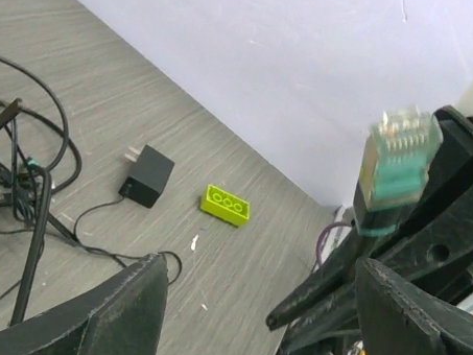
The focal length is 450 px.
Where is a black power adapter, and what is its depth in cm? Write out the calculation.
Pixel: (145, 182)
Edges: (130, 168), (165, 184)
Size in pixels = √((165 - 130)² + (184 - 168)²) = 38 px
Physical size ≈ 4.4 cm
Distance = focal length × physical size / size in pixels = 450 × 4.4 / 38 = 52.1 cm
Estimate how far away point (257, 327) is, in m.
0.516
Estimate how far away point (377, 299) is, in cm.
11.7
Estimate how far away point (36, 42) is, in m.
0.622
